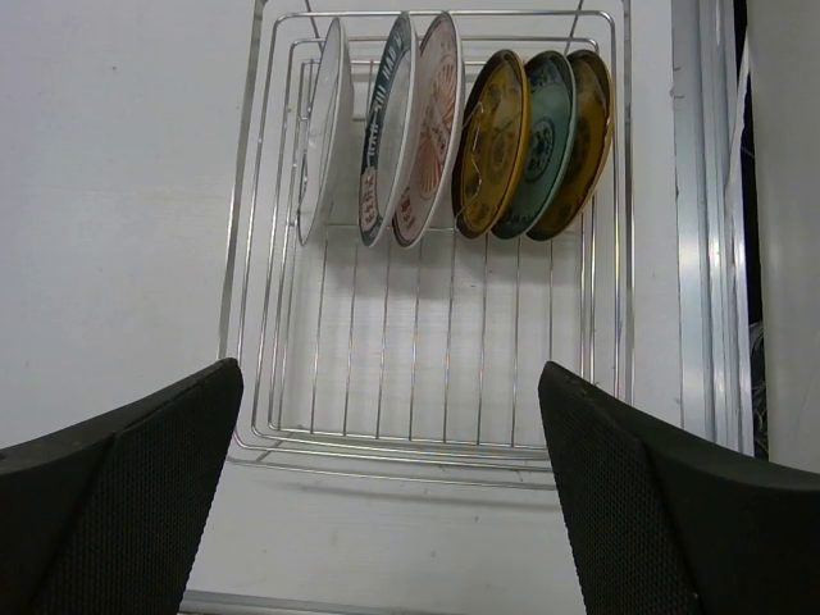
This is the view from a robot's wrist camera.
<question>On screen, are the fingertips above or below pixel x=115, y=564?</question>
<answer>above</answer>
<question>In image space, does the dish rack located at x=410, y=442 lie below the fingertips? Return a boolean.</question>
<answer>true</answer>
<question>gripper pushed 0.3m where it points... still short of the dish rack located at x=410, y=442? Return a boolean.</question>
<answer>false</answer>
